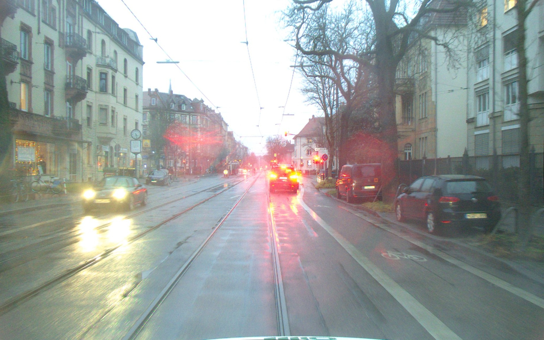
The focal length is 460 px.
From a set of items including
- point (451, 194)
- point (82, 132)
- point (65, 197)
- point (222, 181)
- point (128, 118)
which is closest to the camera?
point (451, 194)

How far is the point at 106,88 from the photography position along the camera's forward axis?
46345mm

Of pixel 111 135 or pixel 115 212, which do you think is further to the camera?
pixel 111 135

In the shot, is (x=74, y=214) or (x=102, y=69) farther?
(x=102, y=69)

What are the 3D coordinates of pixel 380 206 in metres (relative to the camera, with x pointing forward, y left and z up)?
(17.23, -3.93, -1.42)

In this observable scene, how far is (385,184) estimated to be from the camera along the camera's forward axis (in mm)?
18089

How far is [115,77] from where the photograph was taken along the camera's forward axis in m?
48.3

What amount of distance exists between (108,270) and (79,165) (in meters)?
38.3

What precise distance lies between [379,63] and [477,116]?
1812 centimetres

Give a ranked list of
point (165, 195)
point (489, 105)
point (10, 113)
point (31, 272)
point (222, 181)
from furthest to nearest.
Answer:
point (222, 181) > point (489, 105) > point (165, 195) > point (10, 113) > point (31, 272)

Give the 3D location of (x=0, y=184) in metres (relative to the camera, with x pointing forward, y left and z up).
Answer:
(19.89, 11.97, -0.72)

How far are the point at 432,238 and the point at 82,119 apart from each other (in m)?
38.3

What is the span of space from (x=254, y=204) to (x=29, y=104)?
22393 millimetres

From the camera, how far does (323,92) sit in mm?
38669

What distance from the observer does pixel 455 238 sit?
34.5ft

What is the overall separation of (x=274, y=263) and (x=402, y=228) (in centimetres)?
628

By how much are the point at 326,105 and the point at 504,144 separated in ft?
44.6

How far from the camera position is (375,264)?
7.51m

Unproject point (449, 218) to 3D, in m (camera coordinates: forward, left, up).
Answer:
(11.25, -4.25, -1.20)

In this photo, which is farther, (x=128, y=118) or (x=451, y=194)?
(x=128, y=118)

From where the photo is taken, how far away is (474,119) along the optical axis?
108 feet

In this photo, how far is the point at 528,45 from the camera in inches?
353

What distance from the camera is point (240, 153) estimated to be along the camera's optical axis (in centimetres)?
7235
